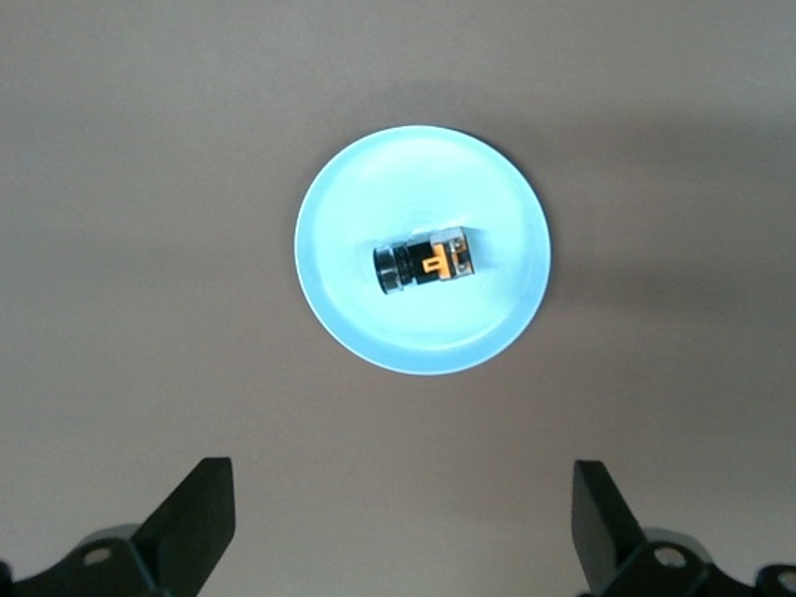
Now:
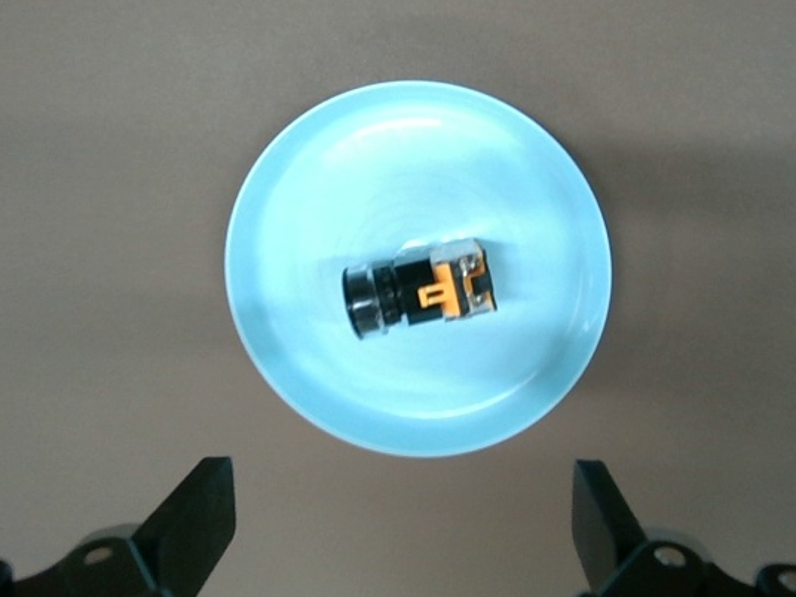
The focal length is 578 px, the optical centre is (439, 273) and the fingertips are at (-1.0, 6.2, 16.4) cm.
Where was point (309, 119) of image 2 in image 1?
[348, 151]
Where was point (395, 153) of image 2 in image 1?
[406, 171]
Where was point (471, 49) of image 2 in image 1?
[456, 102]
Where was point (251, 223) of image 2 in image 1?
[311, 220]
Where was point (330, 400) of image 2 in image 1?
[365, 337]
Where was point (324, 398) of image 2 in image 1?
[361, 336]
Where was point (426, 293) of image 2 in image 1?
[427, 263]
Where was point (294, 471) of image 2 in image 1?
[339, 389]
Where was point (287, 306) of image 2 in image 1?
[335, 274]
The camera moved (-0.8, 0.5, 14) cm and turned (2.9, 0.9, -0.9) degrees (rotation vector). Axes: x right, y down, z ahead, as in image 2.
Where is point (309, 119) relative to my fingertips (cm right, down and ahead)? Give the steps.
In image 1: (348, 151)
Lens distortion: small
Corrected for the turn = (348, 151) rotated by (-2.9, -0.9, 0.9) degrees = (341, 180)
Shift in y = 180 - 119 = 61 px
Pixels from centre = 180 - 273 = -93 px
Depth = (focal length · move down - pixels from centre · move ahead) / shift = (578 · 0.5 - (-93) · 14) / 61 = (289 - (-1302)) / 61 = 1591 / 61 = 26.1 cm
Right of the camera = (x - centre x) · depth / focal length = (309 - 439) · 26.1 / 578 = -5.9 cm
Down from the camera = (y - centre y) · depth / focal length = (119 - 273) · 26.1 / 578 = -7.0 cm
Offset = (right, down, depth) - fingertips = (-5.9, -7.0, 26.1) - (-1.0, 6.2, 16.4) = (-4.9, -13.2, 9.7) cm
Between the fingers? no
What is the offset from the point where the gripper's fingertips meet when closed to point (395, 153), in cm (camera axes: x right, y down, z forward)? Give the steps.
In image 1: (406, 171)
Lens distortion: small
Corrected for the turn = (406, 171) rotated by (-2.9, -0.9, 0.9) degrees = (399, 200)
Shift in y = 200 - 153 = 47 px
Pixels from centre = 200 - 273 = -73 px
Depth = (focal length · move down - pixels from centre · move ahead) / shift = (578 · 0.5 - (-73) · 14) / 47 = (289 - (-1022)) / 47 = 1311 / 47 = 27.9 cm
Right of the camera = (x - centre x) · depth / focal length = (395 - 439) · 27.9 / 578 = -2.1 cm
Down from the camera = (y - centre y) · depth / focal length = (153 - 273) · 27.9 / 578 = -5.8 cm
Offset = (right, down, depth) - fingertips = (-2.1, -5.8, 27.9) - (-1.0, 6.2, 16.4) = (-1.1, -12.0, 11.5) cm
Between the fingers? no
